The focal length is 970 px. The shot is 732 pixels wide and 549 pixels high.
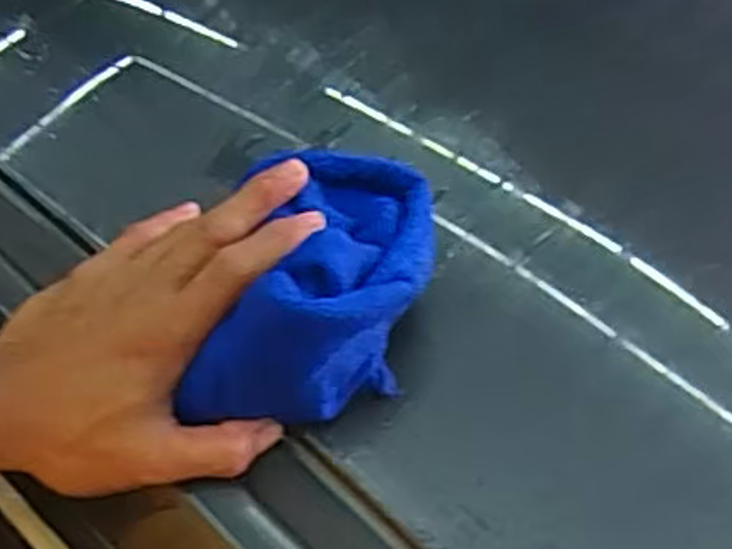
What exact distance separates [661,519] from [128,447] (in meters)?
0.224

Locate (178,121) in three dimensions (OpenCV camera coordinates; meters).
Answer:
(-0.260, -0.212, 1.336)

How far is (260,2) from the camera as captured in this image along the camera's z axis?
72.38 inches

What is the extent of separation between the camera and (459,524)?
0.409 metres

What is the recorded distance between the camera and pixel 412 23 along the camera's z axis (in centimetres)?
166.4

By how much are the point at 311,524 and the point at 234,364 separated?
8.0 cm

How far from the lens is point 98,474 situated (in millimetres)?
410

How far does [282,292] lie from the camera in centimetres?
38.7

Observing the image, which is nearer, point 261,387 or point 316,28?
point 261,387

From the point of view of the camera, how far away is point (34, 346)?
424 millimetres

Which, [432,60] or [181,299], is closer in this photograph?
[181,299]

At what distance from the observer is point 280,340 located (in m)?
0.385

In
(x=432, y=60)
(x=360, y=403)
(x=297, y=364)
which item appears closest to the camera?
(x=297, y=364)

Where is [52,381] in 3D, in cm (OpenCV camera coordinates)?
(-13.4, 4.6, 40.9)

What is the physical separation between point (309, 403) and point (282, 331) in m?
0.043

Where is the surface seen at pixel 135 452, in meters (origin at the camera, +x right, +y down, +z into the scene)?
(-0.097, 0.075, 0.404)

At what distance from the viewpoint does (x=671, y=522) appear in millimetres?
410

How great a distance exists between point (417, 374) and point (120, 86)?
93.4 cm

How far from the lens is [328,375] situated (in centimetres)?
40.5

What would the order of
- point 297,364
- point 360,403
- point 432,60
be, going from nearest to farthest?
point 297,364, point 360,403, point 432,60

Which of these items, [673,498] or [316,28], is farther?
[316,28]

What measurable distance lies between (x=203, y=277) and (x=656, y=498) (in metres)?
0.212

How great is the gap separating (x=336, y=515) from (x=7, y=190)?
0.888 feet
